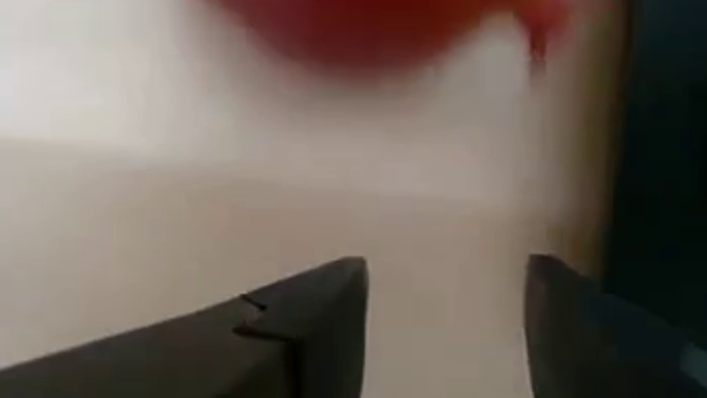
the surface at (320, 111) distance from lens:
0.163 m.
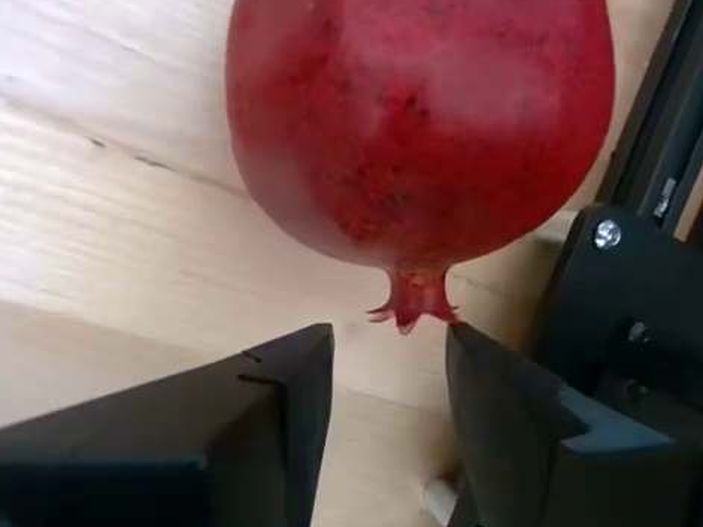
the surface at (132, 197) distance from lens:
0.125 m.
